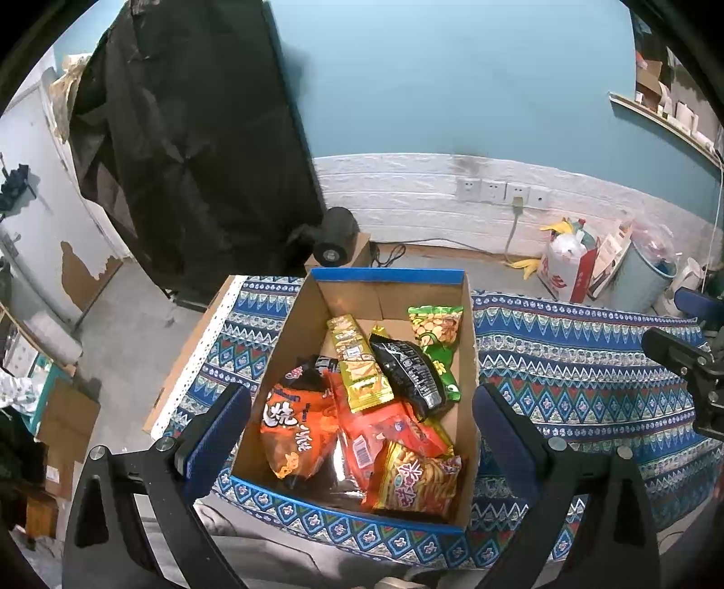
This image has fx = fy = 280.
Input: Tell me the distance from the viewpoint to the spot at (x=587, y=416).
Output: ~0.281 meters
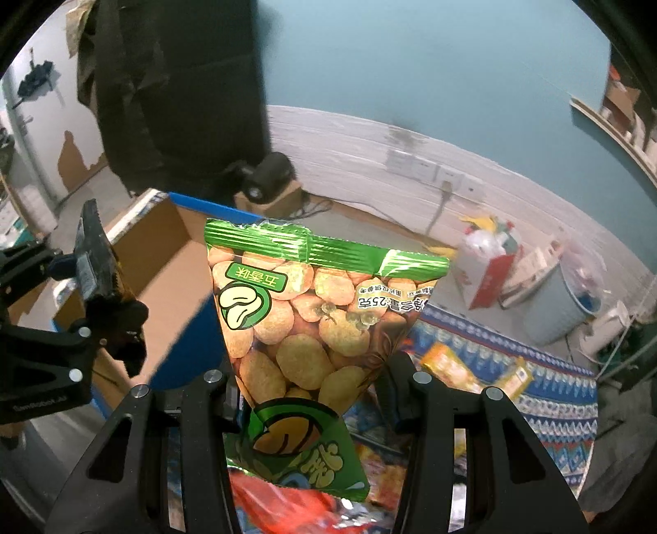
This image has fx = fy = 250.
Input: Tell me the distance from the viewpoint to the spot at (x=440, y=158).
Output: ~0.673 meters
